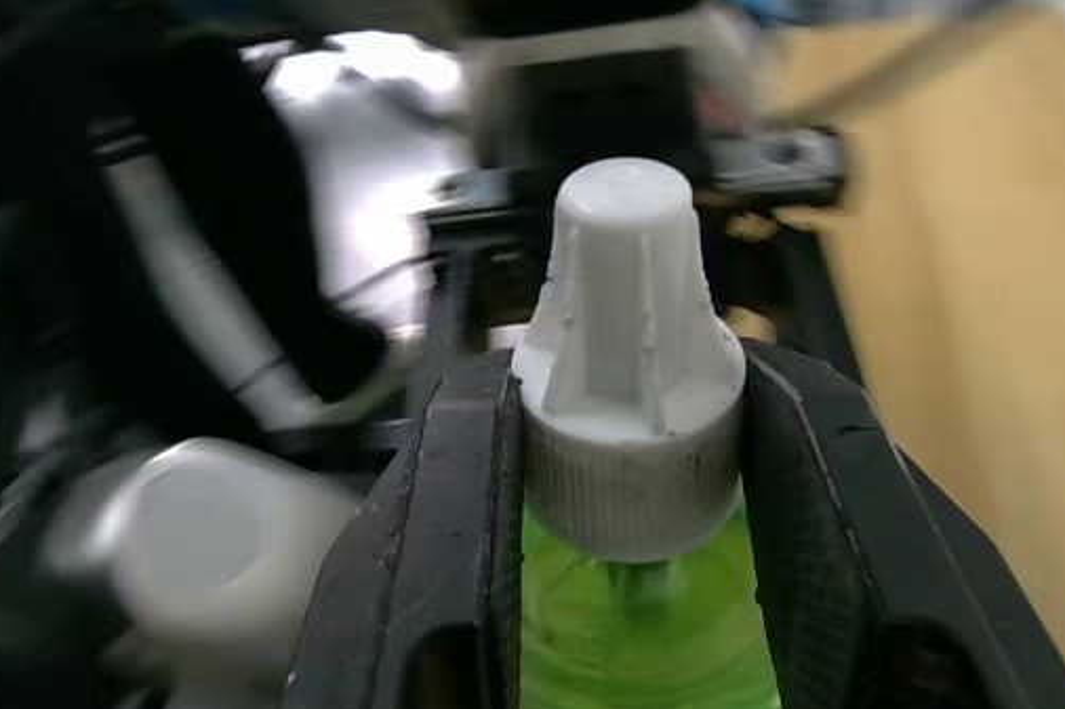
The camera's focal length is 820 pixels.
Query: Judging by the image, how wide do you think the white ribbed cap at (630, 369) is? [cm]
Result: 2.5 cm, roughly.
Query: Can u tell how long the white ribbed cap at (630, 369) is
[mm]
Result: around 44 mm
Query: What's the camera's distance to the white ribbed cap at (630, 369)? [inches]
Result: Close to 3.3 in.
